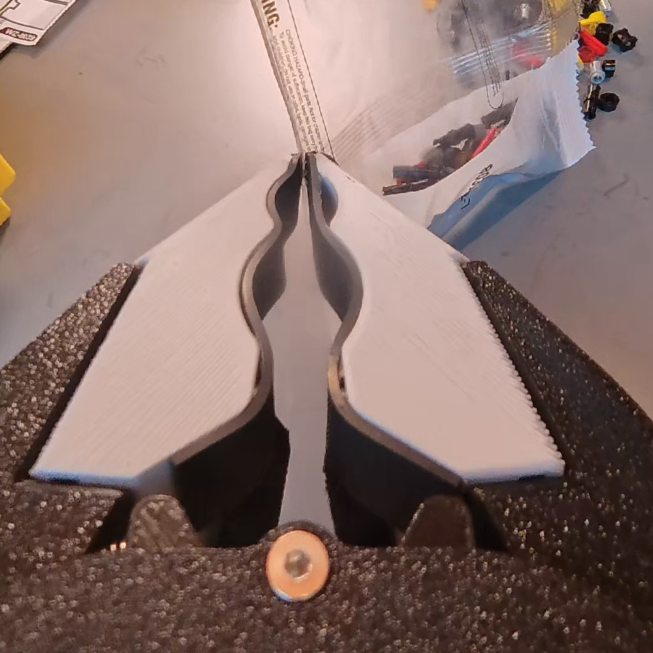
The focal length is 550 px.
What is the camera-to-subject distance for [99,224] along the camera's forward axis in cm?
23.3

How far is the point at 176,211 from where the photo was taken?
0.230 m

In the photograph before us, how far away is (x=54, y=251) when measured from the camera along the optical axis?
0.231m

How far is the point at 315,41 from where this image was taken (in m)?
0.117

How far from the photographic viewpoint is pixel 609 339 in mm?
182

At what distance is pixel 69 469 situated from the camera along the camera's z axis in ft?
0.225

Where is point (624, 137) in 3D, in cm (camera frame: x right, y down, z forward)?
(11.9, -7.8, 21.0)

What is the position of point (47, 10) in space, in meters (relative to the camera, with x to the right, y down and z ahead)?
(-0.174, -0.198, 0.302)

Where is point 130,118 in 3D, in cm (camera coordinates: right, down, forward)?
(-9.9, -10.8, 25.9)

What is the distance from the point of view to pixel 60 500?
66 millimetres

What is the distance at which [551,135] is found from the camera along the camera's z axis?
0.178 metres

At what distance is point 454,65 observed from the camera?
137 millimetres
